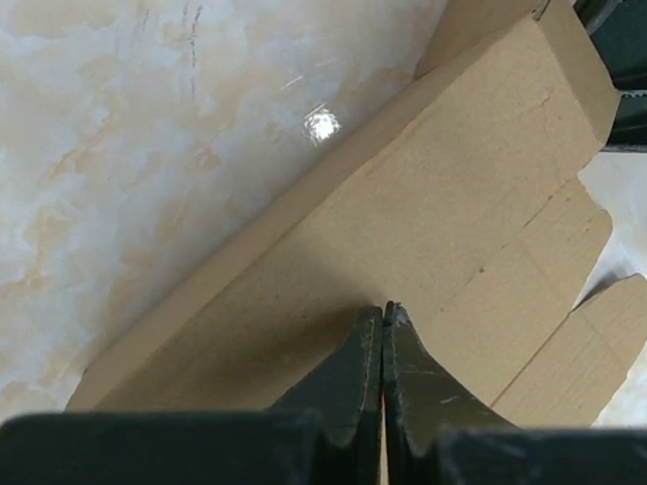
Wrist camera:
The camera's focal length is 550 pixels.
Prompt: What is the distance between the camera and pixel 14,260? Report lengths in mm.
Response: 205 millimetres.

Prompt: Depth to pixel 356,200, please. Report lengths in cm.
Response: About 14.5 centimetres.

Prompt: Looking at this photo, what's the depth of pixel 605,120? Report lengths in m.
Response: 0.175 metres, roughly.

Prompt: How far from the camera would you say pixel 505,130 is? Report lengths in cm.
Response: The camera is 15.9 centimetres from pixel 505,130.

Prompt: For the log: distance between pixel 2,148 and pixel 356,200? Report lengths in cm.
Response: Around 13.6 centimetres, point to point.

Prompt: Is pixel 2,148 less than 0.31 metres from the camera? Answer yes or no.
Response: yes

